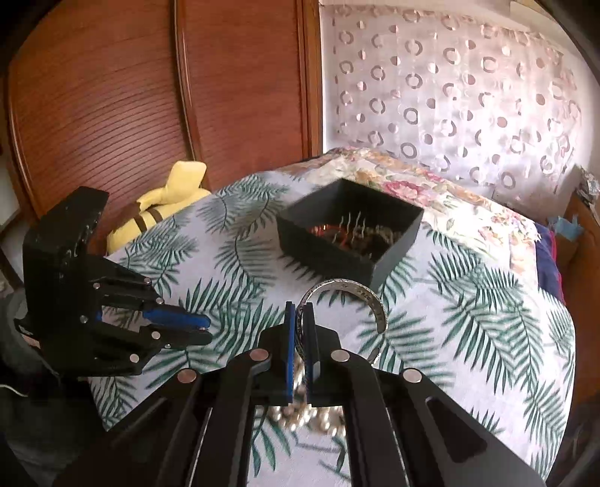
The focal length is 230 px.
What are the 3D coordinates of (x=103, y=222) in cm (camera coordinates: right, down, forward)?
(-74.4, -11.5, 64.2)

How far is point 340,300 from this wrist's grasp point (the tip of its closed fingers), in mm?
108

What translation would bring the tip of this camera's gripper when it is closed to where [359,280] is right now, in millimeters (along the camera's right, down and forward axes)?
(54, -12, 78)

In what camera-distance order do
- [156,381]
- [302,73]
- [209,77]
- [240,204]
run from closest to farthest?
1. [156,381]
2. [240,204]
3. [209,77]
4. [302,73]

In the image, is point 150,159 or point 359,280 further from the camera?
point 150,159

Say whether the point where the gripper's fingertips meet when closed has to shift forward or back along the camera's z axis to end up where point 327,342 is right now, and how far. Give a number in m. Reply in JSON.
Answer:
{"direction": "back", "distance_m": 0.038}

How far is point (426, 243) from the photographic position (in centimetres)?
28.2

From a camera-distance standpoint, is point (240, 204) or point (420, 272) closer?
point (420, 272)

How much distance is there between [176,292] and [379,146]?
214.6cm

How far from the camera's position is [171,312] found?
0.561ft

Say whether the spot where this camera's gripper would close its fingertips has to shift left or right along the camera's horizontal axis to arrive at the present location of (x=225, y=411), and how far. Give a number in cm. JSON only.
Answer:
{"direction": "left", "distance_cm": 2.2}

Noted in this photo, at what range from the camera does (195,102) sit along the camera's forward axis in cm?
70.0

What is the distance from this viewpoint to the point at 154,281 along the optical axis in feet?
0.865

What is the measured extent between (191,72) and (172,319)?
3.025 ft

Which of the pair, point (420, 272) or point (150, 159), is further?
point (150, 159)

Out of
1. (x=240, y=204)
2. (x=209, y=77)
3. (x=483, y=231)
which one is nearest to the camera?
(x=240, y=204)

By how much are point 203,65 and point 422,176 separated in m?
1.221

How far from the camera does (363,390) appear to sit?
62 millimetres

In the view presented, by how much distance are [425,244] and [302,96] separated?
1209 mm

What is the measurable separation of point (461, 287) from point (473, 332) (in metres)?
0.061

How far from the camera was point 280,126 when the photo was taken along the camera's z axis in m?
1.106

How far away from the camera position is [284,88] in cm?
98.9

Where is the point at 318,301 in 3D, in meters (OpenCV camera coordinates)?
(0.019, 0.049, 0.229)

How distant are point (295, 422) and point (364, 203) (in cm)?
26.9

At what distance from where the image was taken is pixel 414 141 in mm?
1642

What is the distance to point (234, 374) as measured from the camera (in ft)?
0.227

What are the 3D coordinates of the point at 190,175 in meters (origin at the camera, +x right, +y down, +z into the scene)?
(-0.319, -0.227, 0.600)
